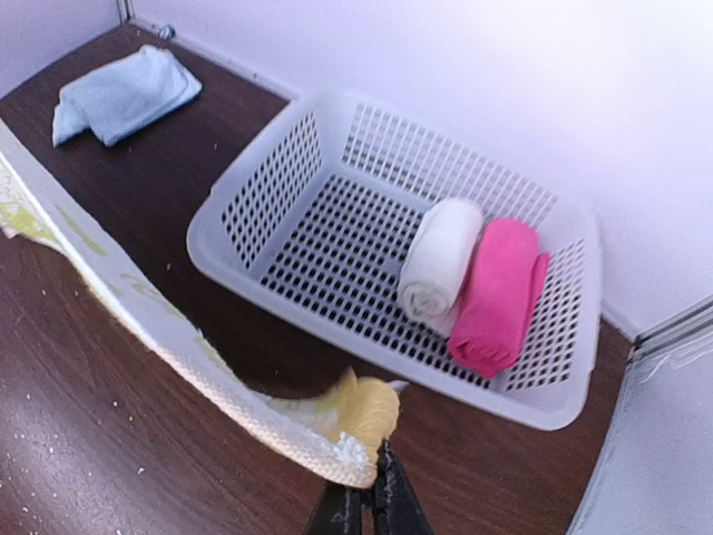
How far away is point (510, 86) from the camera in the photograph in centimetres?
34.8

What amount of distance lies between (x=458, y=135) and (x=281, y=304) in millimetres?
263

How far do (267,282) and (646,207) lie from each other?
1.376 ft

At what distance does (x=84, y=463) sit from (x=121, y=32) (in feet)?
2.528

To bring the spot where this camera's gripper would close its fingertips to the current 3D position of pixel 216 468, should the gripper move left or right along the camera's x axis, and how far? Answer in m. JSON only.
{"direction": "left", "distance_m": 0.128}

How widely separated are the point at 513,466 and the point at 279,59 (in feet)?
2.017

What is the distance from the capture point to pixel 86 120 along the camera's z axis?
0.411 meters

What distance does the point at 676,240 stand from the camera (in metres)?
0.328

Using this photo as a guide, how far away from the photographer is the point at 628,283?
1.342 ft

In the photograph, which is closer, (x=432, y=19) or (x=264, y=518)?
(x=264, y=518)

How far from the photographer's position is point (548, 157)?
0.377 meters

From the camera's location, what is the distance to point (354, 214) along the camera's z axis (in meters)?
0.425

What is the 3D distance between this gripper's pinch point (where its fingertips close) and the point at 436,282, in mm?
257

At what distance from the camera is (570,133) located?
34.0 cm

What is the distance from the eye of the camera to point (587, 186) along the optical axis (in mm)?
368

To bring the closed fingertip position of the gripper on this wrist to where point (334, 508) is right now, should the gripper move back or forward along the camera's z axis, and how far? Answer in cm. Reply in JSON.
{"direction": "back", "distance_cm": 2.8}

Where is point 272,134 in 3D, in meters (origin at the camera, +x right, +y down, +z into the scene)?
(-0.084, -0.122, 0.333)

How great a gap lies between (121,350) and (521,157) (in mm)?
475

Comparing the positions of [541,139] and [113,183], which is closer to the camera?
[541,139]

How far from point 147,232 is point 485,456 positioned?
42.7cm

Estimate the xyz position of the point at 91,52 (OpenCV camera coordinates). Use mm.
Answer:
(-527, -415, 524)

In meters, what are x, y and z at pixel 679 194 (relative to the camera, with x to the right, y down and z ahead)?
(0.335, -0.075, 0.296)

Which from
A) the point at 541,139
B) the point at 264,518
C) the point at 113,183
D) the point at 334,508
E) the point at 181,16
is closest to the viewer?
the point at 334,508

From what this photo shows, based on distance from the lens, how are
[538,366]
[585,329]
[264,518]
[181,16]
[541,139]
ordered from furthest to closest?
[181,16], [541,139], [538,366], [585,329], [264,518]

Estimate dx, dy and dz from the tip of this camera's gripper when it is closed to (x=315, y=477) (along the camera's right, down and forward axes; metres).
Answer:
(-0.042, 0.131, 0.201)

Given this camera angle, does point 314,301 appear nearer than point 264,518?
No

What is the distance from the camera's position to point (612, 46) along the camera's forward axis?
252mm
